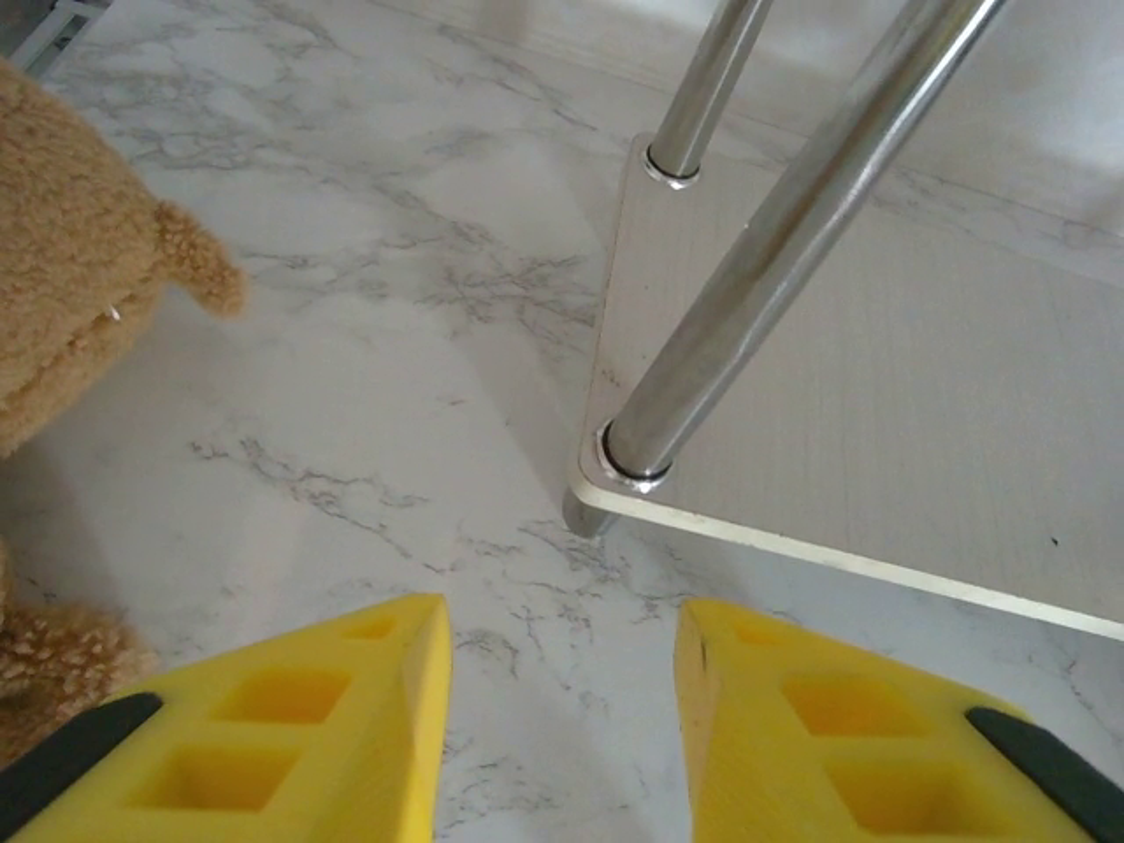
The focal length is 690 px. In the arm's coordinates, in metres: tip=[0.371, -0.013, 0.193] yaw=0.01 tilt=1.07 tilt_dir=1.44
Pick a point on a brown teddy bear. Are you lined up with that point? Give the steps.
Brown teddy bear: at (92, 246)
Spot straight below the gripper: (441, 746)
Gap right in the picture ≈ -0.137 m
Gap up in the picture ≈ 0.137 m
Picture right, in the arm's axes = (cos(yaw), sin(yaw)) = (cos(0.01), sin(0.01)) = (1.000, 0.010)
Picture up, in the arm's axes = (-sin(yaw), cos(yaw)) = (-0.010, 1.000)
Move = gap right × picture right + gap up × picture up = -0.137 × (1.000, 0.010) + 0.137 × (-0.010, 1.000) = (-0.138, 0.136) m
Target = tip + move = (0.371, -0.013) + (-0.138, 0.136) = (0.233, 0.123) m
Distance to move = √((-0.138)² + 0.136²) = 0.194 m
Lined up (within 0.02 m)? 0.194 ≥ 0.02, so no
